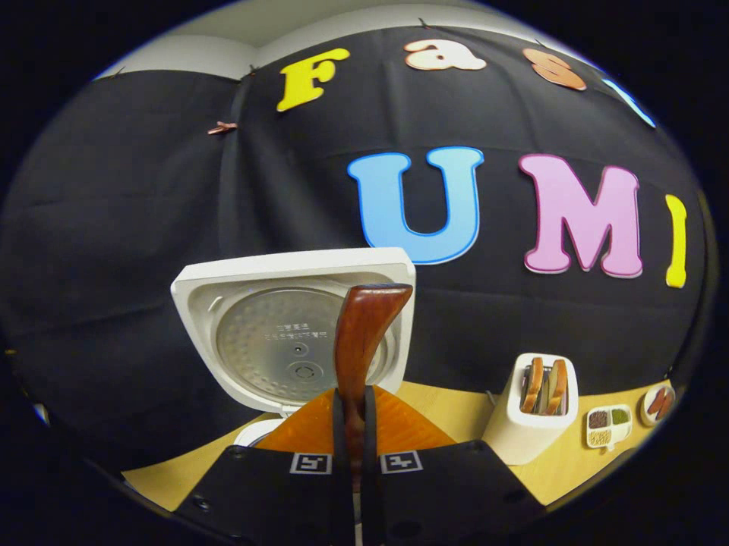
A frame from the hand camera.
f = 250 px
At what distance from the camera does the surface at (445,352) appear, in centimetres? 56.8 centimetres.
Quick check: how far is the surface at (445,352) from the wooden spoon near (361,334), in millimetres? 549 millimetres.
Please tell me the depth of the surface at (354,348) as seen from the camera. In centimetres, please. 10.2 centimetres.
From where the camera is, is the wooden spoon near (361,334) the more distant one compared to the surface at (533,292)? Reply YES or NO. NO.
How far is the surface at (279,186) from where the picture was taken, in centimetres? 67.8 centimetres.
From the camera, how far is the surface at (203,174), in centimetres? 76.0 centimetres.
